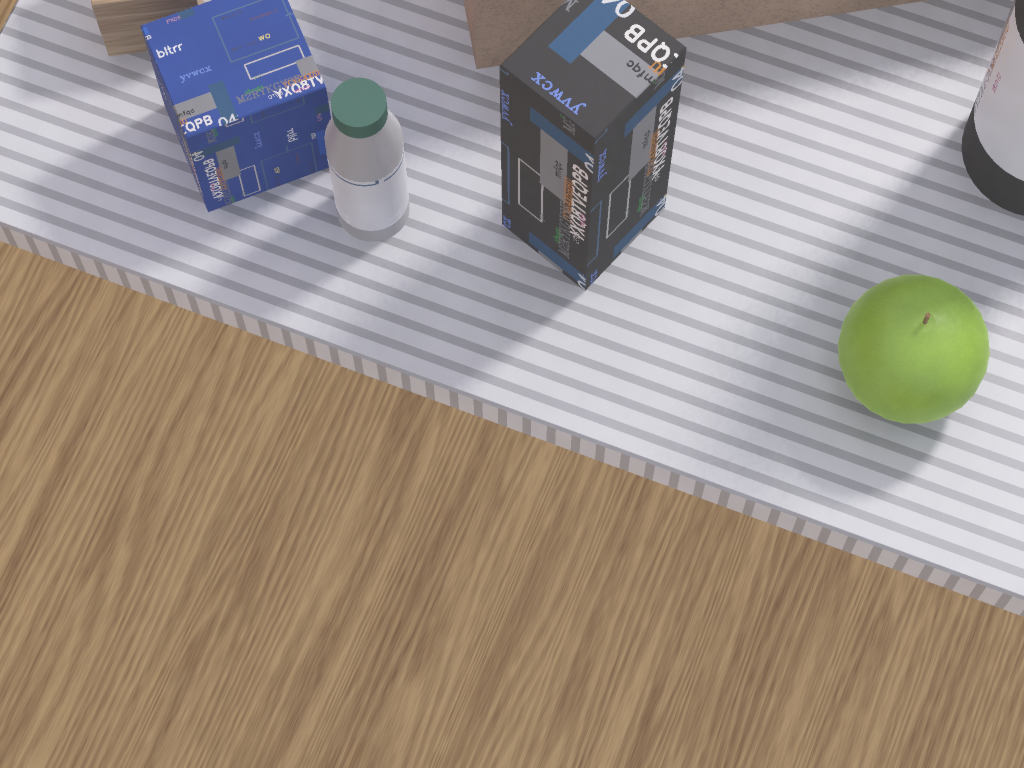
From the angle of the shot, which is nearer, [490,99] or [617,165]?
[617,165]

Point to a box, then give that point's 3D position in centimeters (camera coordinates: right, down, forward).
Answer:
(240, 95), at (-15.1, -16.0, 124.6)

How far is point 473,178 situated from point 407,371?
128 millimetres

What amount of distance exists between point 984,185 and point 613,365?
24.5 cm

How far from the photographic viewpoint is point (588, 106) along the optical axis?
1.14 metres

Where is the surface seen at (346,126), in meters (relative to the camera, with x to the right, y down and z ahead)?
(-0.088, -0.138, 1.201)

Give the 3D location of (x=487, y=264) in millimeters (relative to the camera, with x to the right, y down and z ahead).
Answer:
(-14, -70, 1312)

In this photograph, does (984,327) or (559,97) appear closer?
(559,97)

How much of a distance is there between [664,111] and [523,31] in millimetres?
166

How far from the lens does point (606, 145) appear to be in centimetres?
115.1

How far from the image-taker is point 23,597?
6.853 feet

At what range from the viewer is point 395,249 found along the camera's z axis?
1.32m

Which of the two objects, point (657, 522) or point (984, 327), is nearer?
point (984, 327)

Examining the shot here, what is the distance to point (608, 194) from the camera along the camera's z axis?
1213 millimetres

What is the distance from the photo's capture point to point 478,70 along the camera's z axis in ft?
4.46

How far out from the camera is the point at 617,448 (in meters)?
1.27

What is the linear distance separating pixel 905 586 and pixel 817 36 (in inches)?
33.26

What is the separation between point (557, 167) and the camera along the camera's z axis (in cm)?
119.3
